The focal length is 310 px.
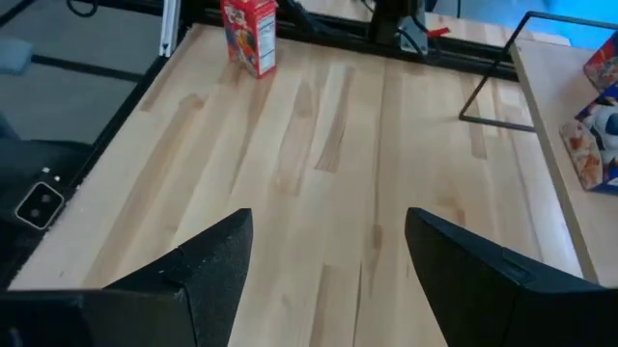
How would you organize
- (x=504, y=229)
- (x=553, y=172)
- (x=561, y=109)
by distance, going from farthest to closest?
(x=504, y=229)
(x=561, y=109)
(x=553, y=172)

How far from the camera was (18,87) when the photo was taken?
1662 millimetres

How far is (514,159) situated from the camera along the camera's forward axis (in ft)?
1.558

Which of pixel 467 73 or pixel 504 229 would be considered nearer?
pixel 504 229

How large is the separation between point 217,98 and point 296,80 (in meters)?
0.137

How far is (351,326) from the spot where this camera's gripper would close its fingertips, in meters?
0.266

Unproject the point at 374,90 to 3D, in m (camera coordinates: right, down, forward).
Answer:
(0.114, -0.141, 0.539)

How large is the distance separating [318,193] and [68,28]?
93.94 inches

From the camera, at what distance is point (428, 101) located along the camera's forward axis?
0.534 metres

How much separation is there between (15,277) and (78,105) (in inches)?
64.11

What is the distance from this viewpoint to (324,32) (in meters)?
0.584

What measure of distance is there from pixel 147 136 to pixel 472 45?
0.606 meters

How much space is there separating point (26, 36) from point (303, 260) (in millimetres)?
2479

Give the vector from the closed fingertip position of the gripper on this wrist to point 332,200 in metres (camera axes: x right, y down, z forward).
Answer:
(0.022, 0.020, 0.302)

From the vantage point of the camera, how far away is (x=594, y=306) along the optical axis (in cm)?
4.5

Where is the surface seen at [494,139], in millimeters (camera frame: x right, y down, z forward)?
(299, -52, 496)

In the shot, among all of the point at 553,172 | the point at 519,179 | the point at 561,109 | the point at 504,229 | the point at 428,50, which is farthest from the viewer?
the point at 428,50

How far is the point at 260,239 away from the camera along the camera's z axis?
14.76 inches

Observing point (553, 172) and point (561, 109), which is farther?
point (561, 109)

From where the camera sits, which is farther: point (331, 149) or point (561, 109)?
point (331, 149)

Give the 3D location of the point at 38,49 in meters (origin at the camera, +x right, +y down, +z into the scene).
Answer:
(-1.598, -0.724, 1.837)

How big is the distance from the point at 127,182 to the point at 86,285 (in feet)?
0.426

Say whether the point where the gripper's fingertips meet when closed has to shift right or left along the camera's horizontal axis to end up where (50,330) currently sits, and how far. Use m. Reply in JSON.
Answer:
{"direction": "left", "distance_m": 0.039}

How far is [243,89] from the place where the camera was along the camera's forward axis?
517 millimetres

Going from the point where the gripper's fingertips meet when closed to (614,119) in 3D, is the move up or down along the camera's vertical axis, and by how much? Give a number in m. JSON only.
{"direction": "up", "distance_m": 0.061}

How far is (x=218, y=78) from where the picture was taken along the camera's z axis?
52.5 cm

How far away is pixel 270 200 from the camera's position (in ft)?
1.329
